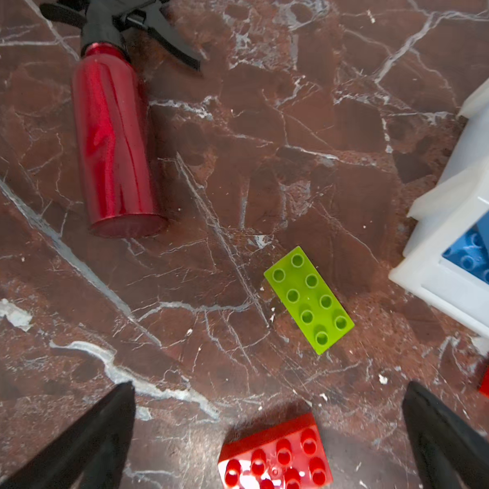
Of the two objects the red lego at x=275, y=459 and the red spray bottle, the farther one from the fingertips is the red spray bottle.
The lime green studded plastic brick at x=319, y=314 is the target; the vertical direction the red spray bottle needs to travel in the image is down.
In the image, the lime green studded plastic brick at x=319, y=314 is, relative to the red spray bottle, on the right.
